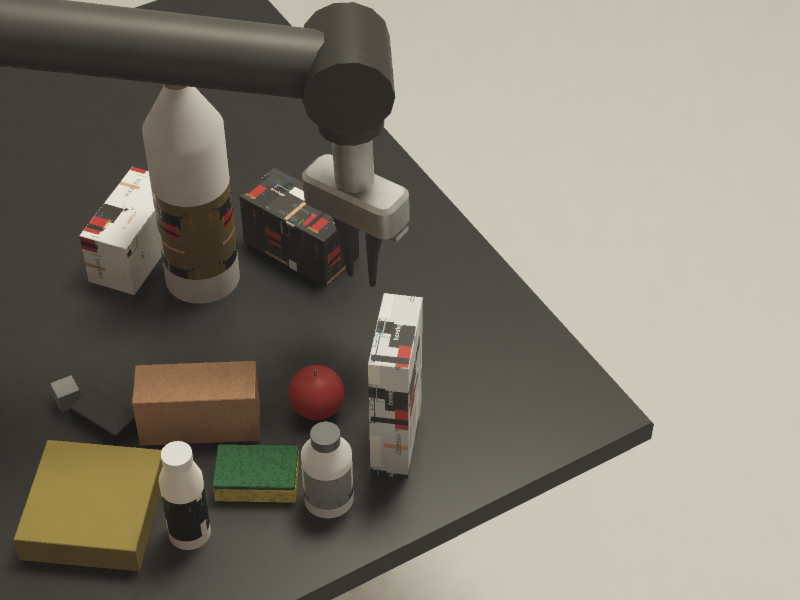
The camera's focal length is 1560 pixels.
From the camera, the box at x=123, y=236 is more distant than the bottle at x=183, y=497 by 0.27 metres.
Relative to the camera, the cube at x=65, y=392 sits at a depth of 1.71 metres.
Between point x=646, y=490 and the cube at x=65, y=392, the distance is 1.16 metres.
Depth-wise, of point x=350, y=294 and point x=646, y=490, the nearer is point x=350, y=294.
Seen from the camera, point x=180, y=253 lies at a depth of 1.78 metres.
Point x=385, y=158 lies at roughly 2.01 metres from the camera.
